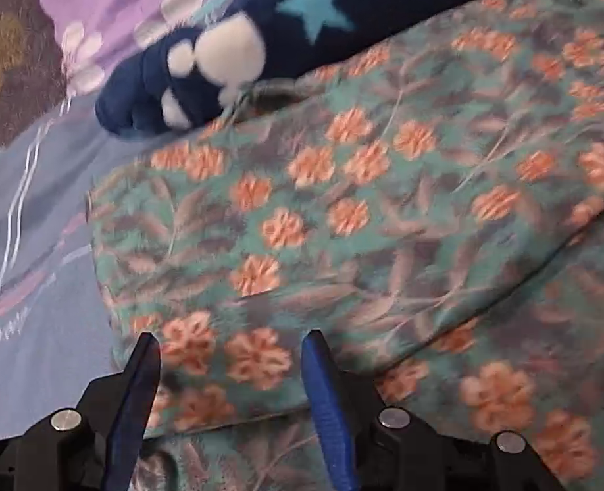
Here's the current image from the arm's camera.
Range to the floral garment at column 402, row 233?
14.4 centimeters from the camera.

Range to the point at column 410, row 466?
6.7 centimeters from the camera.

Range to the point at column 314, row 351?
11.0 centimeters from the camera.

